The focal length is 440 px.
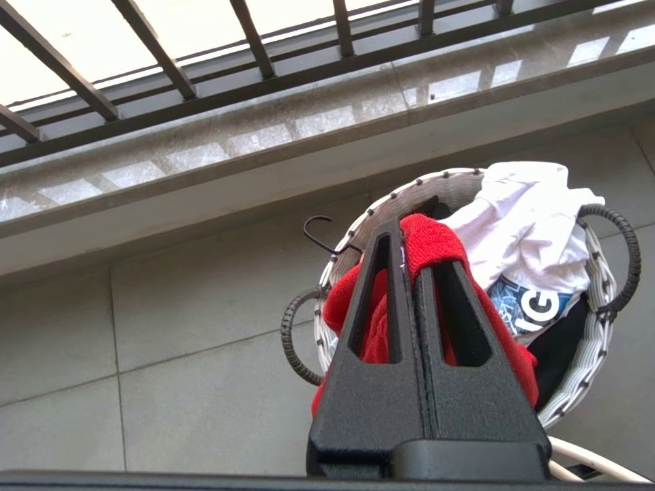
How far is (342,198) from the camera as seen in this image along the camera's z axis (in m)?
0.973

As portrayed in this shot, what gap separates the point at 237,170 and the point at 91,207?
253 millimetres

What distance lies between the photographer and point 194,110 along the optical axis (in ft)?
2.392

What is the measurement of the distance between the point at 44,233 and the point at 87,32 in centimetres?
38.3

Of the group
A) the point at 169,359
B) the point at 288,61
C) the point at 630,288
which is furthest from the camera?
the point at 169,359

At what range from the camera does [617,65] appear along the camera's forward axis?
2.316 ft

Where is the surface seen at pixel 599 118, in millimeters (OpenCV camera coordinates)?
(579, -270, 891)

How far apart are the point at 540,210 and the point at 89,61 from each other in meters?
0.692

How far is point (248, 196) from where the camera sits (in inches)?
34.62

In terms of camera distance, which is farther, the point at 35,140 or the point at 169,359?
the point at 169,359

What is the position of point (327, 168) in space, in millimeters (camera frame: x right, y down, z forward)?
(3, -146, 846)

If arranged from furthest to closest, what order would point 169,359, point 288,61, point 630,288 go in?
point 169,359 > point 288,61 > point 630,288

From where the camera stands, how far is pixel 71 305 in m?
1.022

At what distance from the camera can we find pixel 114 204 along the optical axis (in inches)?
31.05

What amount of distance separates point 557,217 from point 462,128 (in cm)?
34.9

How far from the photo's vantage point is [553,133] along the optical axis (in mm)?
913

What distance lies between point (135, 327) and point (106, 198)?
1.096ft

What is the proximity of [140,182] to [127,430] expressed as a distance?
1.679 feet

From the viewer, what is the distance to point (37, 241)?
0.874m

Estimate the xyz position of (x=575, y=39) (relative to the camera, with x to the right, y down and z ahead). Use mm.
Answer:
(419, -348, 711)

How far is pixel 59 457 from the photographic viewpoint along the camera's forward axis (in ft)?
3.034

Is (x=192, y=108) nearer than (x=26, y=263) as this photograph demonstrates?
Yes
